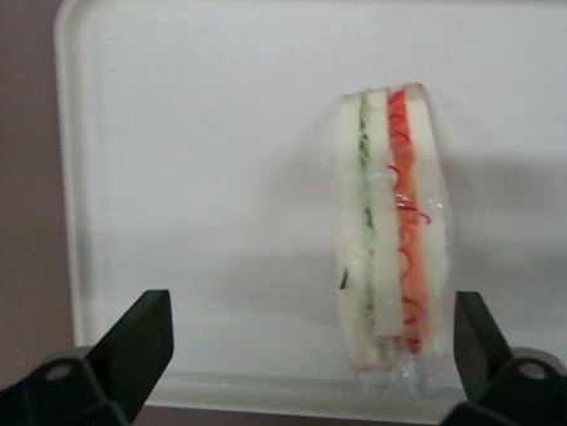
How far should I advance the hand so its fingertips are level with the tray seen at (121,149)? Give it in millimeters.
=> approx. 143 millimeters
Does reaching the tray mean moving the hand left or right?
=> left
I'm the arm. In my wrist camera, how far is the tray above or below where I'm pointing? Give it in millimeters.
=> up: 24 millimeters
In the image from the wrist camera, what shift lines the gripper up on the sandwich? Give it in millimeters.
=> right: 30 millimeters and up: 1 millimeter
How far to go forward till I'm level with the sandwich? Give it in millimeters.
=> approx. 58 millimeters
